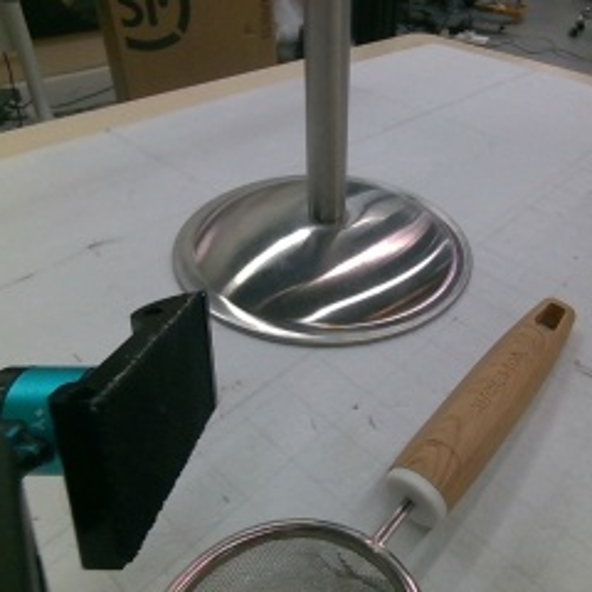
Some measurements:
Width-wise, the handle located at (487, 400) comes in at 22mm.
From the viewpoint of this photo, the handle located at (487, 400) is 178mm away.
